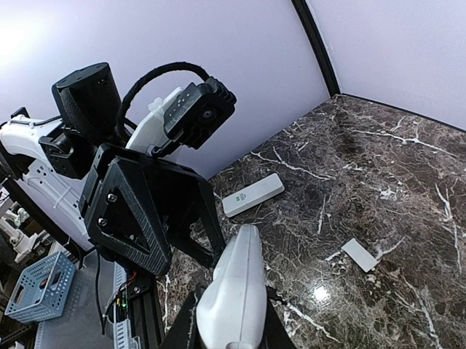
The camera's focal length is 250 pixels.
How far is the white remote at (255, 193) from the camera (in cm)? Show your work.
True size ≈ 13.7 cm
Endpoints: (223, 210), (280, 181)
Size in pixels = √((280 − 223)² + (210 − 181)²) = 64 px
Distance = focal length × true size / size in pixels = 250 × 13.7 / 64 = 53.5 cm
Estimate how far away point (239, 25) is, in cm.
59.9
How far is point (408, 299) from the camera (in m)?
0.231
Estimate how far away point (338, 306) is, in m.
0.280
